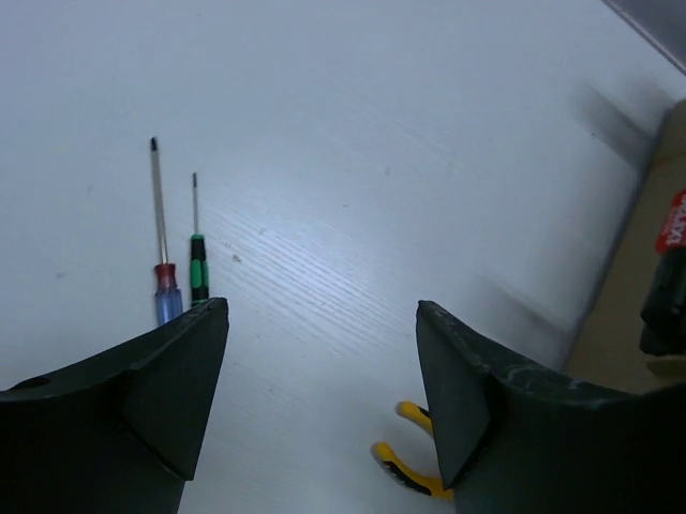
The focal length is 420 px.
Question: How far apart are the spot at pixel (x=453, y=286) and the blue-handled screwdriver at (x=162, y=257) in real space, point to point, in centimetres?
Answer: 24.6cm

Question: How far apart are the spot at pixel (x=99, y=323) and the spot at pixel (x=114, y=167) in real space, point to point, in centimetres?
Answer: 11.4cm

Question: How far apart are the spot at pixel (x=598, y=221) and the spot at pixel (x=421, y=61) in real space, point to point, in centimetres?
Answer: 25.1cm

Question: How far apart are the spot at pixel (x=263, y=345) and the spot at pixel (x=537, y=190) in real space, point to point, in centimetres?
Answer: 31.1cm

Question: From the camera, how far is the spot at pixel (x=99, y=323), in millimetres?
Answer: 291mm

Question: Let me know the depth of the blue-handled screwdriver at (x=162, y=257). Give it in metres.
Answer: 0.307m

